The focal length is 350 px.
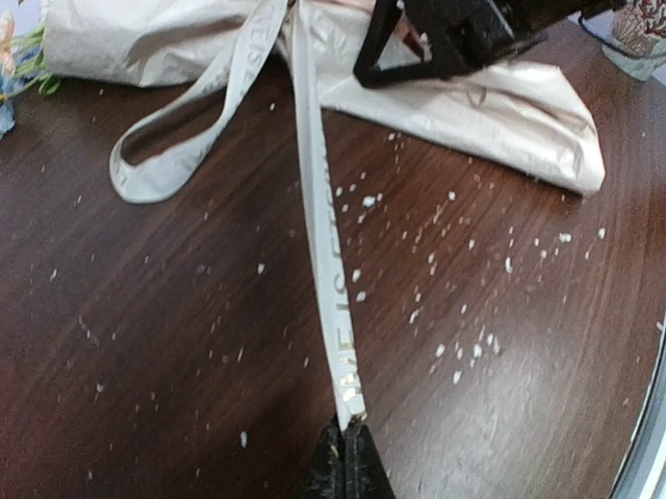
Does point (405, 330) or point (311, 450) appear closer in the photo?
point (311, 450)

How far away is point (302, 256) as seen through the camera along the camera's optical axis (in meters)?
0.154

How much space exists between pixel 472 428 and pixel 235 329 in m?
0.106

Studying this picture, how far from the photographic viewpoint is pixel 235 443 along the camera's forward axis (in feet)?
0.385

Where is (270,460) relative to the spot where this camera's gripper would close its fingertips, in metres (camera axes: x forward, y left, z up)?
(0.022, 0.028, -0.023)

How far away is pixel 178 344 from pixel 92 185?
11.8 centimetres

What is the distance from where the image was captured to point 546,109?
16.0cm

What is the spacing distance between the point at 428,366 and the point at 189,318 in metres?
0.102

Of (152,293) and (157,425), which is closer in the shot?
(157,425)

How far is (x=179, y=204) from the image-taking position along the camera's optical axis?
0.537 ft

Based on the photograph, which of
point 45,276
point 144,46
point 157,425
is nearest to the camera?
point 157,425

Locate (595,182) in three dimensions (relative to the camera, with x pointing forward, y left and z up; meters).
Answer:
(0.166, -0.149, 0.045)

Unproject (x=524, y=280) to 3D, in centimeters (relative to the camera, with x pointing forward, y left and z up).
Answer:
(15.5, -8.9, -1.0)

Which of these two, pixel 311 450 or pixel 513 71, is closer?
pixel 311 450

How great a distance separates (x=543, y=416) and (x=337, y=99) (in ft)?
0.656

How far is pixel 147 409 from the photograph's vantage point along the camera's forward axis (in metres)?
0.119

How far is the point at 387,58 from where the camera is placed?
17.0 centimetres

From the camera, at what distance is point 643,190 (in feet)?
0.638

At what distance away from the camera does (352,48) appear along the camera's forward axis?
6.86 inches

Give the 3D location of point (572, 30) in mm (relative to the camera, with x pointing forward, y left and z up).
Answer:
(323, -302, 301)

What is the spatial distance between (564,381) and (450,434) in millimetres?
62

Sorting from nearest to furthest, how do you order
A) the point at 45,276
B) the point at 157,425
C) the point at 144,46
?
the point at 157,425
the point at 45,276
the point at 144,46

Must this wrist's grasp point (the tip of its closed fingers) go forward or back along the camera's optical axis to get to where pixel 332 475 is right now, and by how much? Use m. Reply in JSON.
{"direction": "back", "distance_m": 0.028}

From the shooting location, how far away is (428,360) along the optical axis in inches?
5.37

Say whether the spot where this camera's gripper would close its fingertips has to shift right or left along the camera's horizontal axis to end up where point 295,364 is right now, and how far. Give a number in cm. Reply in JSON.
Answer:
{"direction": "left", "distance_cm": 2.0}

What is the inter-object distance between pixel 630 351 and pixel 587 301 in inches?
1.56

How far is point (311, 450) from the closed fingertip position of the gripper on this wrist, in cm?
3.4
